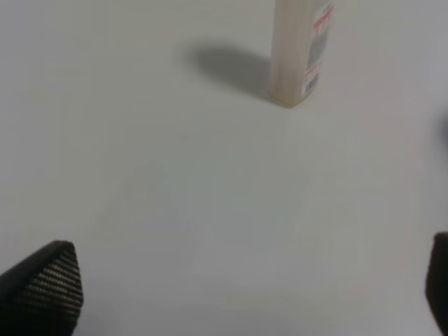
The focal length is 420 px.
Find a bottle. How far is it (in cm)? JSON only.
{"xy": [302, 20], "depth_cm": 36.8}
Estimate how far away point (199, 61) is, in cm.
49.6
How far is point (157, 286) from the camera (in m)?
0.320
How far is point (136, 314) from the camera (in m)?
0.306
